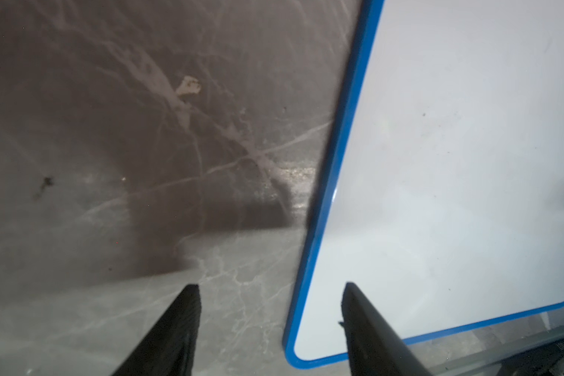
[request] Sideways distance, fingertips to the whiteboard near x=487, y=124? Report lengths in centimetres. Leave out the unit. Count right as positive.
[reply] 11.2
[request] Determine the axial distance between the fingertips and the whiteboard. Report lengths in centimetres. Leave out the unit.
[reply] 6.0
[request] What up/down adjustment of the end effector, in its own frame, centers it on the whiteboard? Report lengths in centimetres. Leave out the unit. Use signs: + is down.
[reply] -4.3
